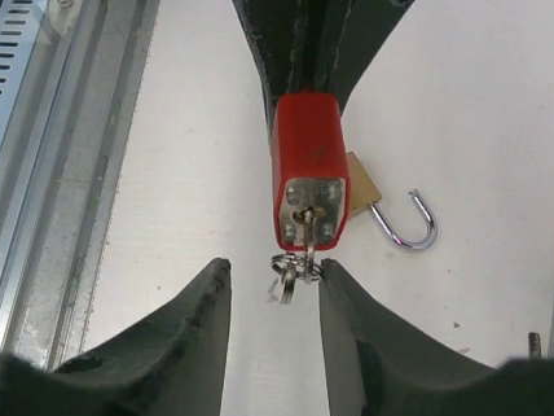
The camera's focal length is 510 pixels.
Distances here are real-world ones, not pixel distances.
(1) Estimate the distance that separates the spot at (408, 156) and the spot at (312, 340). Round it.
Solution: 6 inches
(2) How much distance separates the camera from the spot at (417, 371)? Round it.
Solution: 3 inches
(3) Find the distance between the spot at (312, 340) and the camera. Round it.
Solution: 12 inches
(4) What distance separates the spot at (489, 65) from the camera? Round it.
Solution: 15 inches
